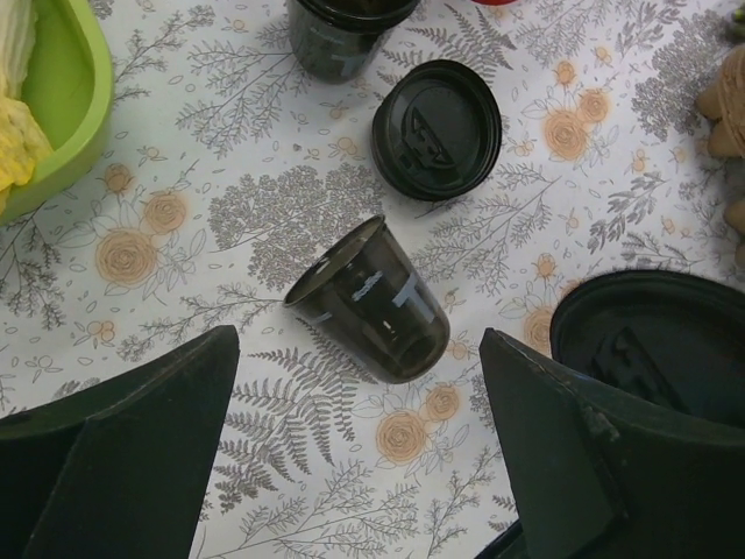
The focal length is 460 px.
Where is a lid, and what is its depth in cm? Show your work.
Position in the image: (433, 154)
Opposite edges: (389, 183), (487, 85)
Span in the image = √((487 − 389)² + (183 − 85)²) = 139 px
Physical span ≈ 9.9 cm
Distance = focal length × physical span ÷ span in the image = 460 × 9.9 ÷ 139 = 32.8 cm
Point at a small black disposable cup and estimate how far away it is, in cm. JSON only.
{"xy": [363, 294], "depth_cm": 26.8}
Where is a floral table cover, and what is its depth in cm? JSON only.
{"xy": [234, 174], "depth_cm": 33.3}
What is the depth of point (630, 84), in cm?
41.3
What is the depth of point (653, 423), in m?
0.074
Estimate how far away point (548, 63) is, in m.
0.396
